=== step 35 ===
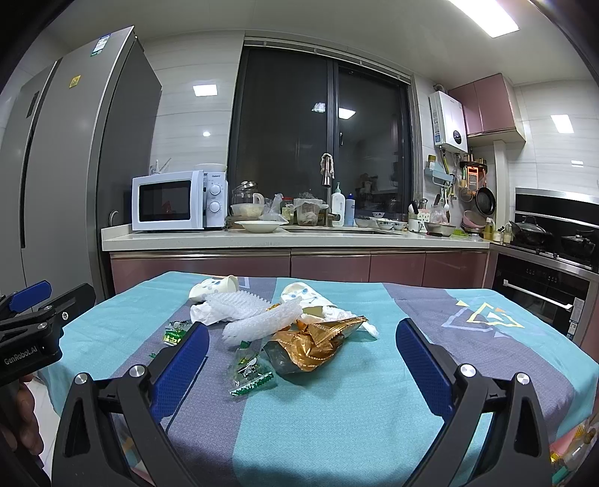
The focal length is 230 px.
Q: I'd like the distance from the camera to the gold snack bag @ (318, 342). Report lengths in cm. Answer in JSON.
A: {"result_cm": 22.7}
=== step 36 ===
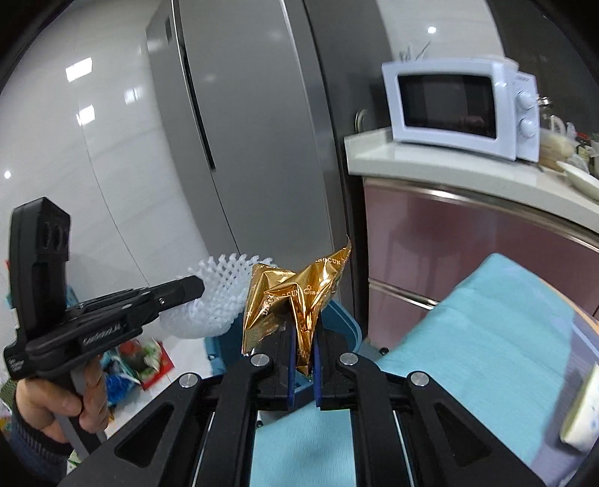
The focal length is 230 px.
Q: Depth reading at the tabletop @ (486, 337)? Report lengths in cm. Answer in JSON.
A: {"result_cm": 16.3}
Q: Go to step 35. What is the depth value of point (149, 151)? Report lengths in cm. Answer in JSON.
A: {"result_cm": 104.9}
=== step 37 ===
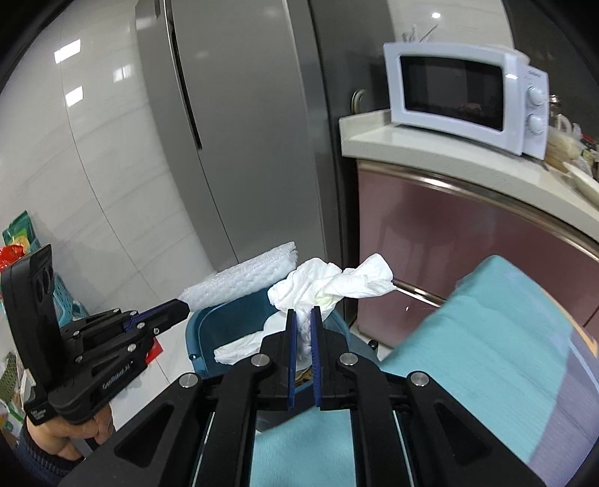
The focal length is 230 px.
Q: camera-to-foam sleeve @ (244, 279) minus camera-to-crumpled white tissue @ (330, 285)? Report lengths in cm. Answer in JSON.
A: {"result_cm": 3.4}
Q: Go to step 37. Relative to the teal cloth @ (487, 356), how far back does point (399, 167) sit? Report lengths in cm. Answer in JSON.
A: {"result_cm": 27.1}
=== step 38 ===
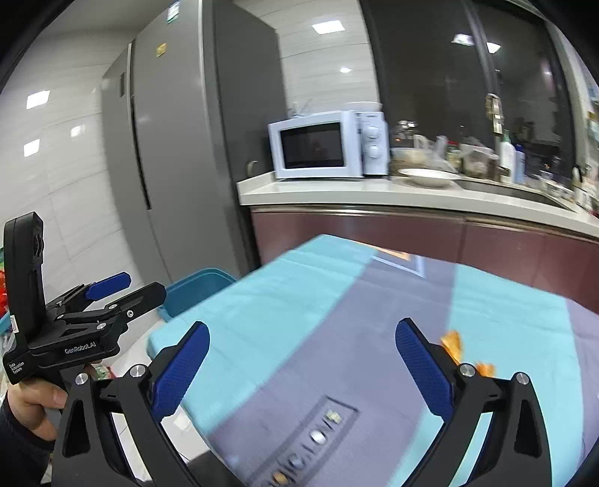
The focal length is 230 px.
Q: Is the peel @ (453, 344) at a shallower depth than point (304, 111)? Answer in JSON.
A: {"result": true}
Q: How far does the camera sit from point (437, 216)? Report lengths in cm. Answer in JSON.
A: {"result_cm": 55.8}
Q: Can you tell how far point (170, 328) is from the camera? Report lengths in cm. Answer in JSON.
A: {"result_cm": 30.9}
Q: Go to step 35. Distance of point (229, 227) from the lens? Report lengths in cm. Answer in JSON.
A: {"result_cm": 103.7}
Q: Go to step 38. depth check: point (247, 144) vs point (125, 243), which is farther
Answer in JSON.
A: {"result": "point (125, 243)"}
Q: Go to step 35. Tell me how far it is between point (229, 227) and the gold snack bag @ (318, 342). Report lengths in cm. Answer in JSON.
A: {"result_cm": 91.7}
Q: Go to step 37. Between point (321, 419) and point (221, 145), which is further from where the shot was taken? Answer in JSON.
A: {"result": "point (221, 145)"}
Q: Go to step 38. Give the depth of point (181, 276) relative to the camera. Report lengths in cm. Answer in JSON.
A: {"result_cm": 105.7}
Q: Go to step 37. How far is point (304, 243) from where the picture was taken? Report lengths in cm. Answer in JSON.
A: {"result_cm": 67.9}
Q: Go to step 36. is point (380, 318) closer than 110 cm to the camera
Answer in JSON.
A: {"result": true}
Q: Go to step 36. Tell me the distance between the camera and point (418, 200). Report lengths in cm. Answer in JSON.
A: {"result_cm": 44.7}
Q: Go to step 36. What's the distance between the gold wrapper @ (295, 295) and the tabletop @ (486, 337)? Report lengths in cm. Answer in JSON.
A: {"result_cm": 20.3}
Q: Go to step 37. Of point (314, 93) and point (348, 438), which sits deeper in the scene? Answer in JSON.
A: {"result": "point (314, 93)"}
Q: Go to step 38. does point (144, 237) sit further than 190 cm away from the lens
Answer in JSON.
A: {"result": false}
